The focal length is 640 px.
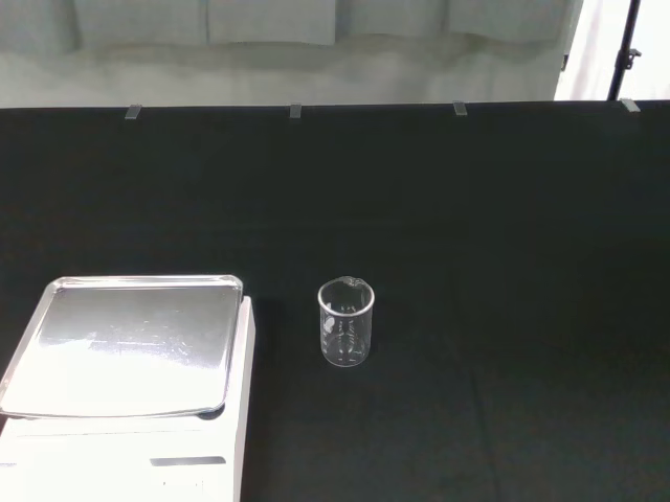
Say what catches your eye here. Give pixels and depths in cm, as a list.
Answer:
- pale wall (314,64): 109.9 cm

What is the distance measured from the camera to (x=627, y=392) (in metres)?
0.618

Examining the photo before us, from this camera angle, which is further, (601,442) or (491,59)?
(491,59)

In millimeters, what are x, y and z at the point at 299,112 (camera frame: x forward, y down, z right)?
(1036, -227, -62)

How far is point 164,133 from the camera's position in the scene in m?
0.978

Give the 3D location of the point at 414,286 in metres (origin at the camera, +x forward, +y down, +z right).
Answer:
(0.727, 0.039, 0.087)

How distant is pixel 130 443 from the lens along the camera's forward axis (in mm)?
510

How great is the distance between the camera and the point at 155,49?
3.556 ft

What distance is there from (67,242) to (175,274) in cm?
15.1

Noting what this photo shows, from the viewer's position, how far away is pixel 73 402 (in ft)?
1.694

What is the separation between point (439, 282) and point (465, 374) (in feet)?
0.437

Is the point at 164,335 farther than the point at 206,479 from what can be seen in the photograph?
Yes

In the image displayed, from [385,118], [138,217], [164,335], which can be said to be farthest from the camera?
[385,118]

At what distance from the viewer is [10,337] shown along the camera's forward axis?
66.2cm

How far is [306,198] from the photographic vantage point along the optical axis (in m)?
0.855

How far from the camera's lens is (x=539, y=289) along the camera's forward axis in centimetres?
72.6

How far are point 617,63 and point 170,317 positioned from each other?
1.014m

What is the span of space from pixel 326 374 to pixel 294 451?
8.8 cm
